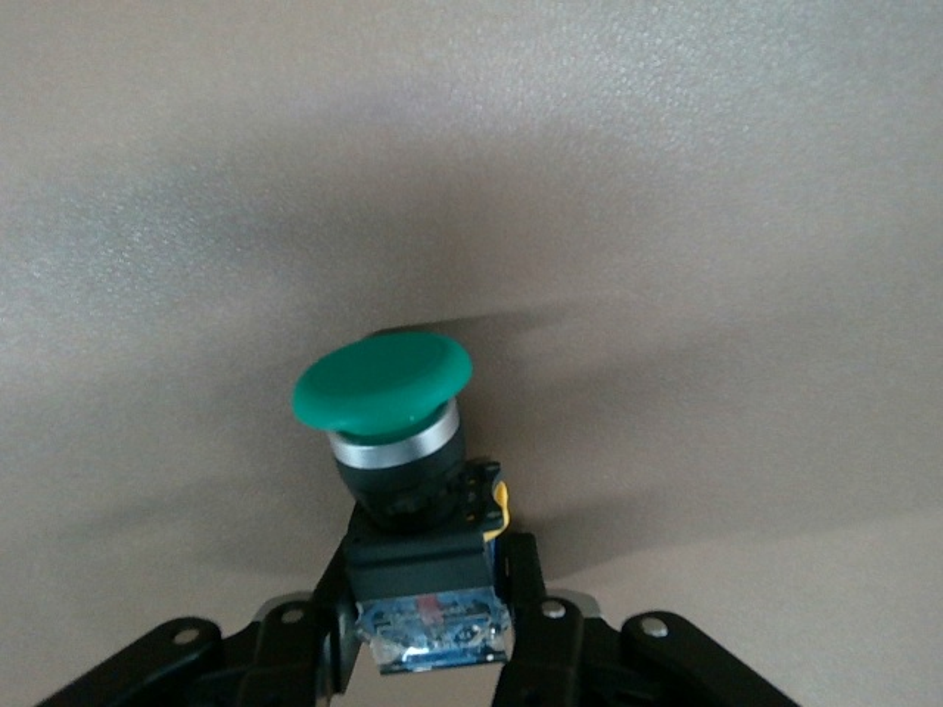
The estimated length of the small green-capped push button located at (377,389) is 38 mm.
